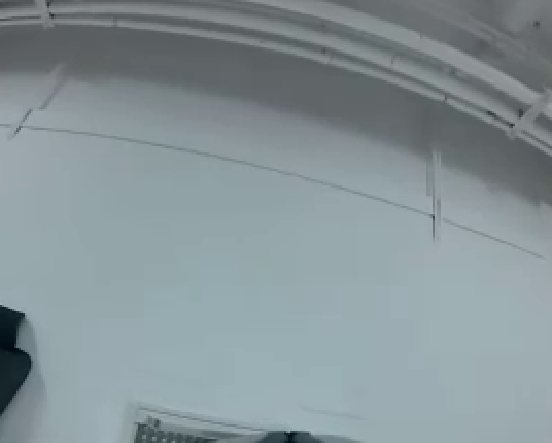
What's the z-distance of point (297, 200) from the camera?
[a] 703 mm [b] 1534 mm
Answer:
b
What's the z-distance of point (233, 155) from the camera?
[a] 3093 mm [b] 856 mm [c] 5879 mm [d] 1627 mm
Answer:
d
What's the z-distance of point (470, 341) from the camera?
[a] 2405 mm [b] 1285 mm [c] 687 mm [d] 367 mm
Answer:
b
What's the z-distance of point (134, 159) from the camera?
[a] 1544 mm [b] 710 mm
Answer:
a
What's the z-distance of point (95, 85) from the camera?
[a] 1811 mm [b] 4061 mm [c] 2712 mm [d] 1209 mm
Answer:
a
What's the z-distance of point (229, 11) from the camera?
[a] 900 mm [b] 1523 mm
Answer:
b
